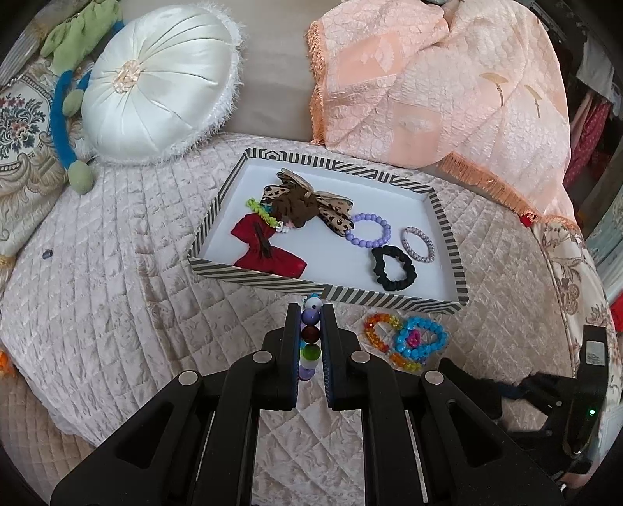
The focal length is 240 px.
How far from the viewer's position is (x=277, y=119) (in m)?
0.478

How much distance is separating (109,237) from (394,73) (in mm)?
562

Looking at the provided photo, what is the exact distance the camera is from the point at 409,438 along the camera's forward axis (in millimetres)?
43

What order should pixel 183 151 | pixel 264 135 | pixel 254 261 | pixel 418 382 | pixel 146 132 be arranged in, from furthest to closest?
1. pixel 264 135
2. pixel 183 151
3. pixel 146 132
4. pixel 254 261
5. pixel 418 382

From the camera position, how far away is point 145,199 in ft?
1.036

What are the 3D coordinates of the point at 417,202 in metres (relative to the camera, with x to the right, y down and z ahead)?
(0.196, -0.094, 0.394)

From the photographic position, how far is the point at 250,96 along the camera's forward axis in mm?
437

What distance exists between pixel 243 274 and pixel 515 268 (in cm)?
49.5

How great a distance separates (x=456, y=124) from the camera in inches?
14.33

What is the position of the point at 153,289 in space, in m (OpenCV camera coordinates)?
(-0.177, 0.039, 0.232)

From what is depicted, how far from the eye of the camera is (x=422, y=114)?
0.383 m

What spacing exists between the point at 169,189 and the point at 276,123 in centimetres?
29.0

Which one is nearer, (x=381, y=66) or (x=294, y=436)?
(x=294, y=436)

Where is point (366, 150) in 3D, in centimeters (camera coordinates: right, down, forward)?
(12.0, -21.7, 45.8)

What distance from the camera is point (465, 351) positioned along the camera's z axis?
23.9cm

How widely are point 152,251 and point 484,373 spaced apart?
45.9 cm

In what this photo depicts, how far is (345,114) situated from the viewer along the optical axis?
416mm

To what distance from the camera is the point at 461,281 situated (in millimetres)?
265

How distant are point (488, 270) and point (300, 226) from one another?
0.333 m

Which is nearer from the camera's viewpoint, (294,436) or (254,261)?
(294,436)

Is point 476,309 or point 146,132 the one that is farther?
point 146,132

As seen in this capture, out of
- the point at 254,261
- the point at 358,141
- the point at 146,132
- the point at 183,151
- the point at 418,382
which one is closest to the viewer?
the point at 418,382

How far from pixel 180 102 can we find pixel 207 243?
266mm
